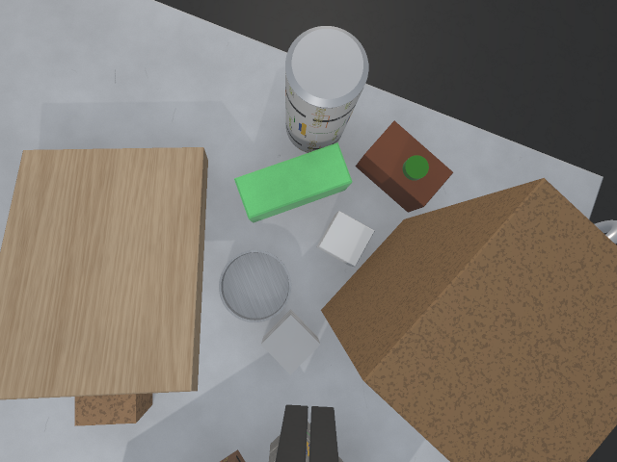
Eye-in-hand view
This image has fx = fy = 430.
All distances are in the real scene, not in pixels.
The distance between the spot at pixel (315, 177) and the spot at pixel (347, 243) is 6.1 centimeters.
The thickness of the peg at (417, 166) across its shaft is 1.9 centimeters.
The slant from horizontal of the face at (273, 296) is 0 degrees.
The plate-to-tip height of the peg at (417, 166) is 0.8 centimeters.
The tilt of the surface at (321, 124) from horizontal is 90 degrees.
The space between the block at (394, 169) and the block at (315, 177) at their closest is 1.7 centimeters.
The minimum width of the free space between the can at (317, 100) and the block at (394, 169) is 2.6 centimeters.
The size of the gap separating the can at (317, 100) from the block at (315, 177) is 0.5 centimeters.
